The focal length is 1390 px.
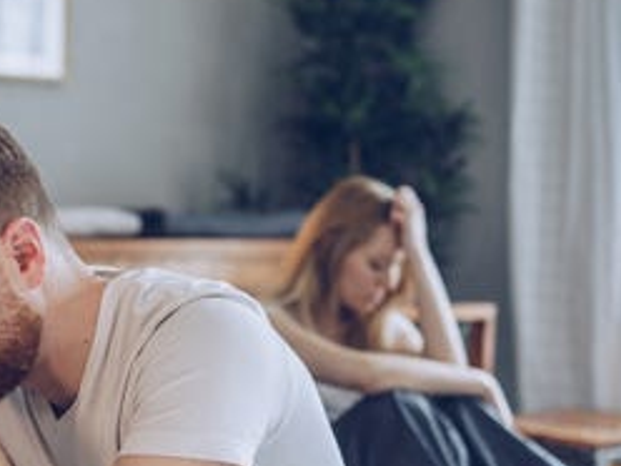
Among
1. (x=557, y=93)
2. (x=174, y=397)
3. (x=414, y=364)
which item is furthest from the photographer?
(x=557, y=93)

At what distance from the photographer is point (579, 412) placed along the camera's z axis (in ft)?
12.6

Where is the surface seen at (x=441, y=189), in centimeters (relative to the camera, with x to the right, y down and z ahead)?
(38, -13, 413)

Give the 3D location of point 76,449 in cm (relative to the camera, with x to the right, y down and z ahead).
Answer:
(-23, 21, 135)

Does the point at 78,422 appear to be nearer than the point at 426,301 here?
Yes

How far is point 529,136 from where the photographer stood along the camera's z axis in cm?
402

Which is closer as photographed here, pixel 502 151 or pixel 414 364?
pixel 414 364

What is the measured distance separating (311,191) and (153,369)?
10.7ft

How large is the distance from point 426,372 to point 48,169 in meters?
1.60

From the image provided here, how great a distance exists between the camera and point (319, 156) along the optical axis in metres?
4.39

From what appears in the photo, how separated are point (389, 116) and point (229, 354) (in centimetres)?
304

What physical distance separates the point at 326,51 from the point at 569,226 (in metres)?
0.90

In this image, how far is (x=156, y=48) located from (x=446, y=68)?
0.90 meters

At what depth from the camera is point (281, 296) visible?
9.50 ft

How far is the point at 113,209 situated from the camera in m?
3.67

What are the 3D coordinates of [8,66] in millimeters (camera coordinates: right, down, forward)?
(-826, -458, 3762)

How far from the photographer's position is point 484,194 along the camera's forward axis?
4.27 m

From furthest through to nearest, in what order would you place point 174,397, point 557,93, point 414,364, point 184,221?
point 557,93 → point 184,221 → point 414,364 → point 174,397

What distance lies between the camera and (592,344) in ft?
12.8

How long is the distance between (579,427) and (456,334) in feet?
1.84

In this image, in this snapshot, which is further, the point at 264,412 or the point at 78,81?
the point at 78,81

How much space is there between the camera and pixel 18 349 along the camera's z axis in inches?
52.5

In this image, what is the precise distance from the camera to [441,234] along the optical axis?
425cm
